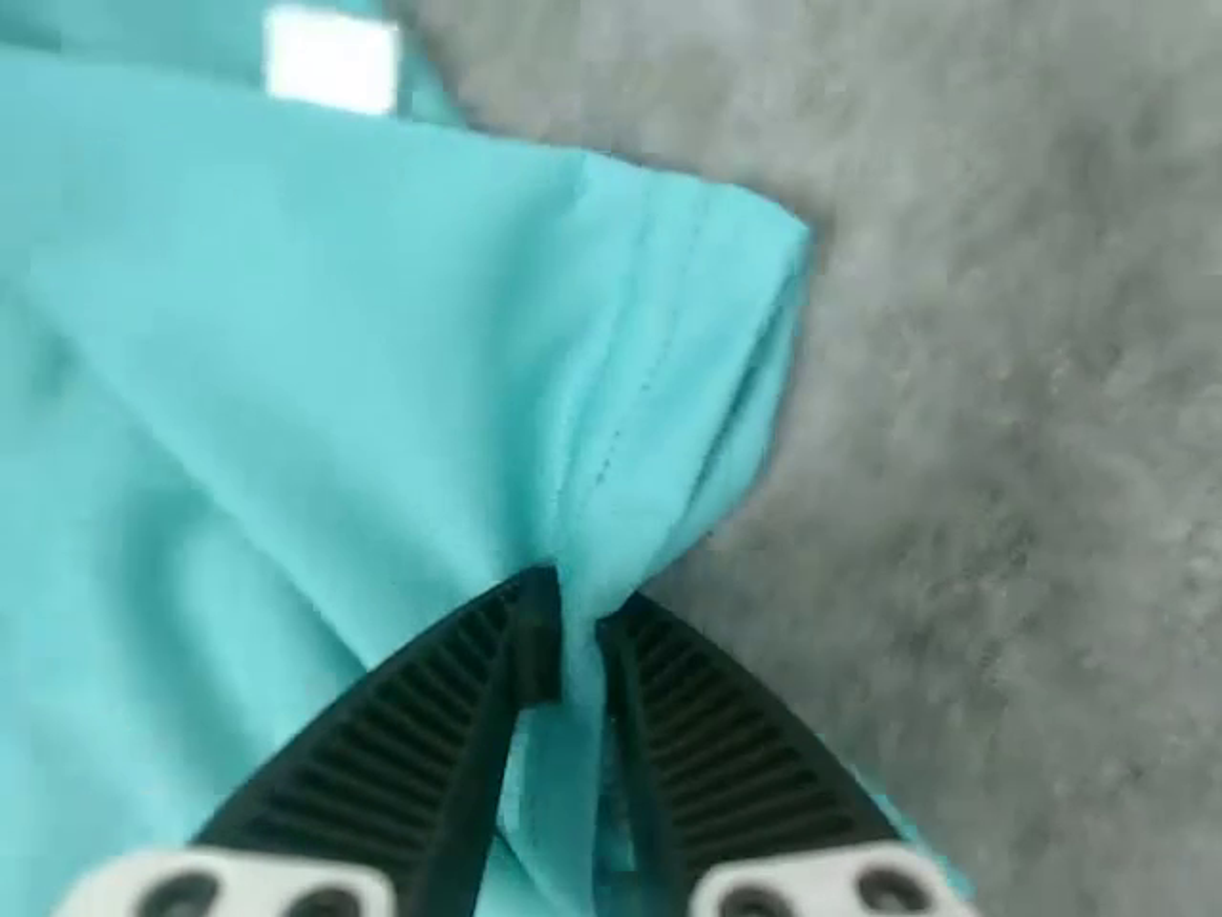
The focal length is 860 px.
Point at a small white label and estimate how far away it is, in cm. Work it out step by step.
Location: (329, 58)
Edges: (262, 48), (400, 71)
Span in the image = sqrt((400 - 262)^2 + (71 - 48)^2) = 140 px
Actual span ≈ 1.7 cm
Distance from the camera = focal length * actual span / span in the image = 860 * 1.7 / 140 = 10.4 cm
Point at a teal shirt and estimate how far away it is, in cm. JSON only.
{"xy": [346, 365], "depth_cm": 11.7}
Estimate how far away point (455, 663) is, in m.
0.11
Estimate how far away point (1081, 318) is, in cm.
12.7
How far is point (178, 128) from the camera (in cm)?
11.1
